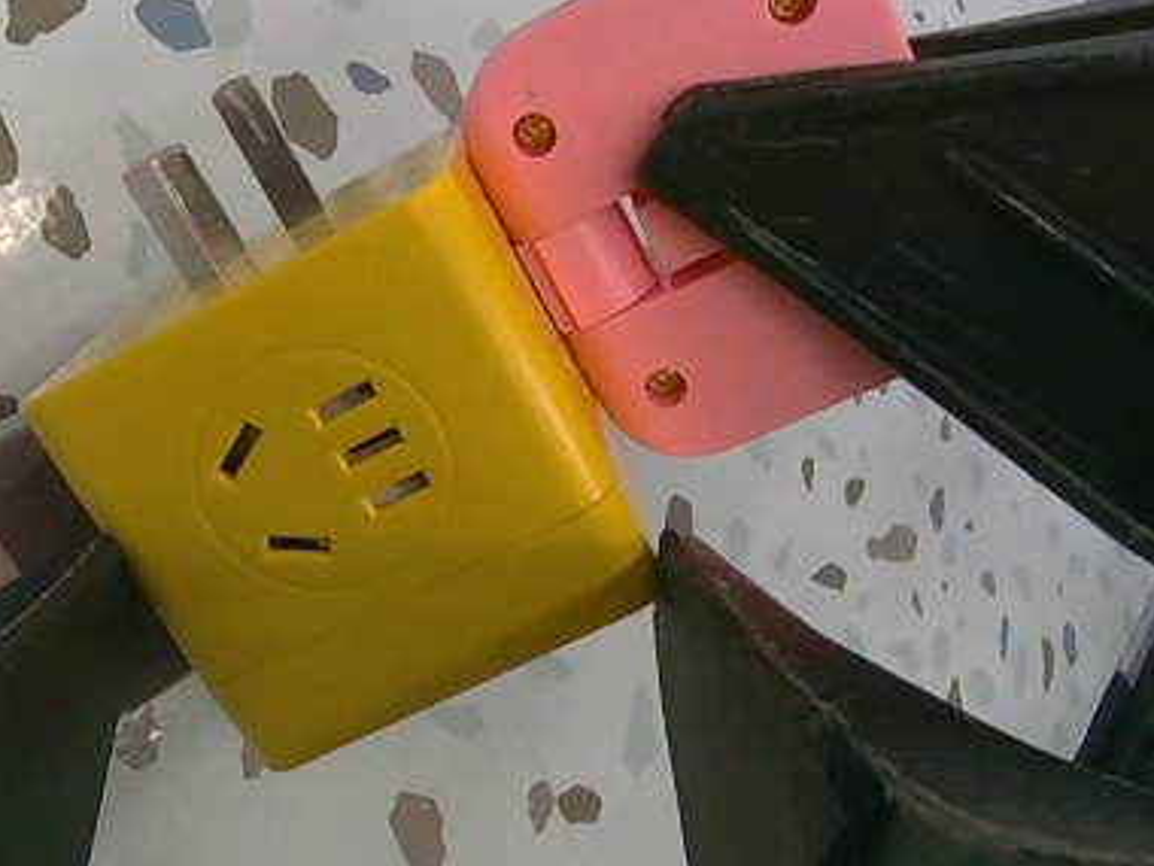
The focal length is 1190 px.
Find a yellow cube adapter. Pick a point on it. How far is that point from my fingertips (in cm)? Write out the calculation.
Where the fingertips would meet: at (388, 564), depth ≈ 14.8 cm
Yellow cube adapter: at (344, 457), depth ≈ 13.8 cm
Forward = object depth - fingertip depth = 13.8 - 14.8 = -1.0 cm
Right of the fingertips ≈ -0.5 cm
Down from the fingertips ≈ -1.4 cm
Distance = sqrt(forward^2 + right^2 + down^2) = sqrt((-1.0)^2 + (-0.5)^2 + (-1.4)^2) = 1.8 cm
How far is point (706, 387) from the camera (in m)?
0.161
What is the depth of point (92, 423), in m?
0.138
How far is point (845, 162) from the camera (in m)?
0.143
